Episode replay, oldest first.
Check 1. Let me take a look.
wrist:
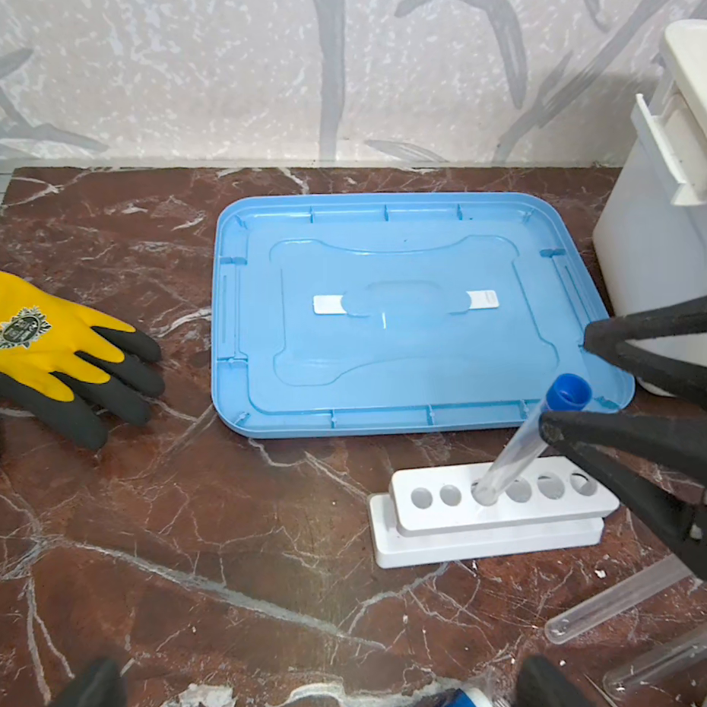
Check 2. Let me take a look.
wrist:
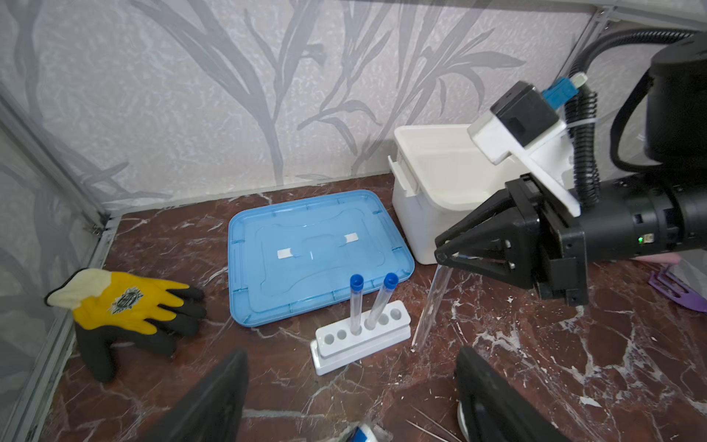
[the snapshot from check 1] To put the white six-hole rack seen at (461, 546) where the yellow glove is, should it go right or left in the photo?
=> left
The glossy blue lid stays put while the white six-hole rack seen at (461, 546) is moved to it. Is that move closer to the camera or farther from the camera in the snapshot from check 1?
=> farther
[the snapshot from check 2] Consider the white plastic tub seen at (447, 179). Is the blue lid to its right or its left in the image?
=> left
